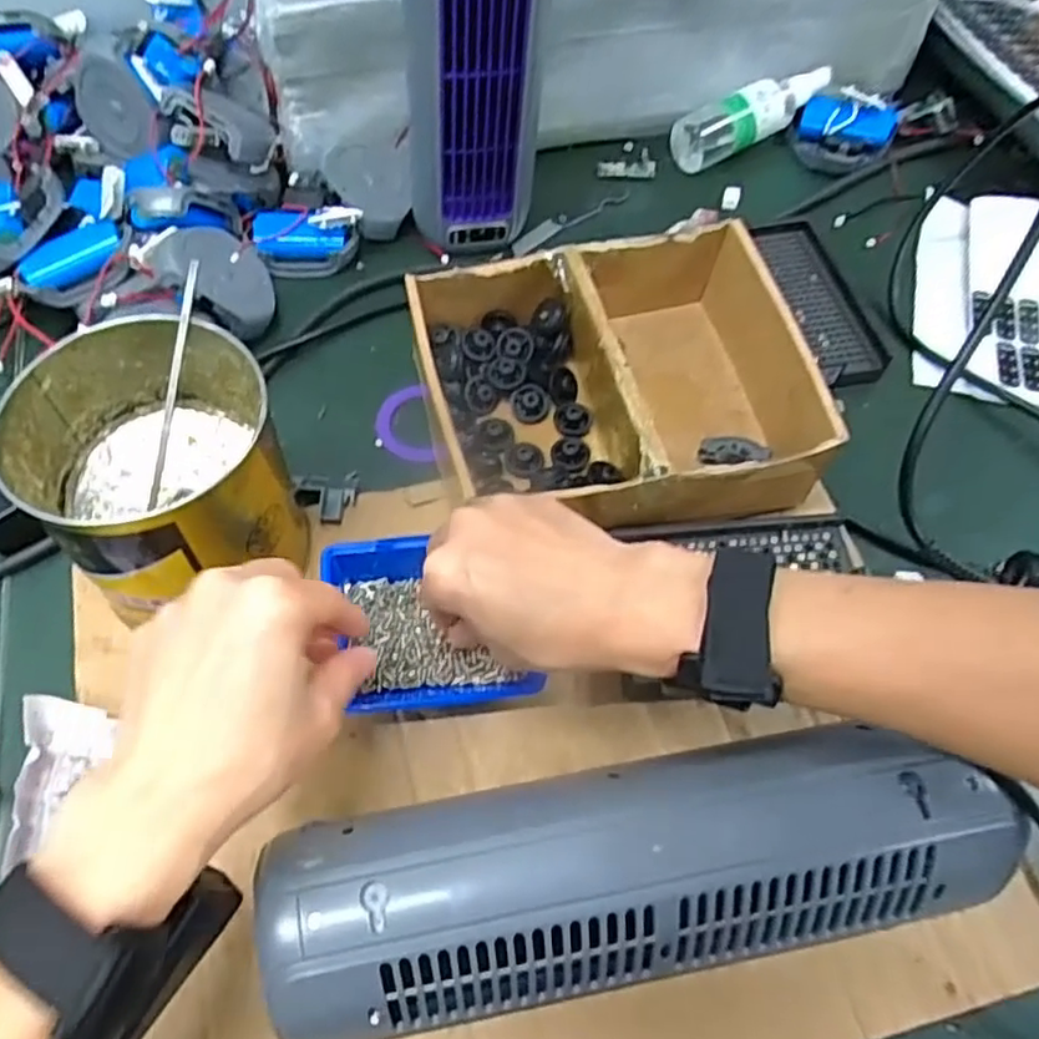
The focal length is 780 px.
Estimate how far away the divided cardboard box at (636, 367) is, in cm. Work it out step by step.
Edges: (428, 417), (814, 356)
Actual size: about 22.9 cm
Size in the image = sqrt((814 - 428)^2 + (417 - 356)^2) = 391 px
Depth = focal length * actual size / size in the image = 780 * 22.9 / 391 = 45.7 cm
